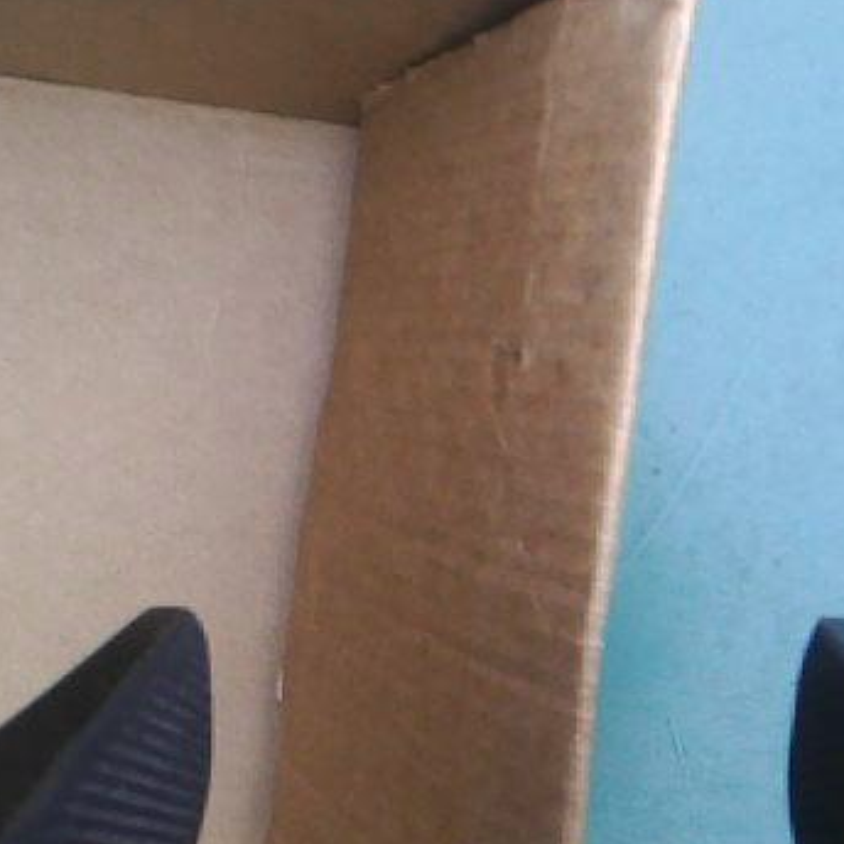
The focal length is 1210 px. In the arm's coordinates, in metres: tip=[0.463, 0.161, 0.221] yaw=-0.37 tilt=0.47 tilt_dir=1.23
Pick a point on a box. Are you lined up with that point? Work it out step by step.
Box: pixel (182, 229)
Where the gripper would land: (500, 653)
Offset right in the image ≈ -0.068 m
Offset up in the image ≈ 0.076 m
Image right, in the arm's axes = (cos(yaw), sin(yaw)) = (cos(-0.37), sin(-0.37)) = (0.932, -0.362)
Image up, in the arm's axes = (-sin(yaw), cos(yaw)) = (0.362, 0.932)
Move = offset right × image right + offset up × image up = -0.068 × (0.932, -0.362) + 0.076 × (0.362, 0.932) = (-0.036, 0.095) m
Goal = tip + move = (0.463, 0.161) + (-0.036, 0.095) = (0.427, 0.256) m
Distance to move = √((-0.036)² + 0.095²) = 0.102 m
Lined up (within 0.02 m)? 0.102 ≥ 0.02, so no
